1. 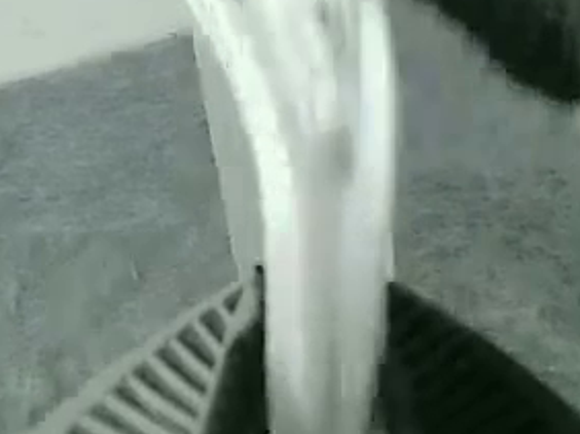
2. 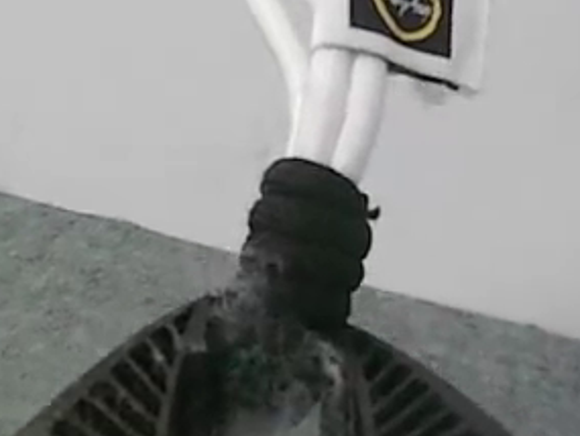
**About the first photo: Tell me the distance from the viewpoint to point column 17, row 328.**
375 mm.

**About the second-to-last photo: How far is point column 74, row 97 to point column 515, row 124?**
227 mm.

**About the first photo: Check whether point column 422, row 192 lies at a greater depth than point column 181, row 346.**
Yes.

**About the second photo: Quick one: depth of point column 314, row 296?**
125 mm.

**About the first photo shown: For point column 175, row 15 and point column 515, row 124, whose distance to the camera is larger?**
Point column 175, row 15.

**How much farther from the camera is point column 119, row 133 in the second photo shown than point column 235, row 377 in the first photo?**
402 mm.

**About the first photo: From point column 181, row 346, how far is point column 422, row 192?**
313 mm.

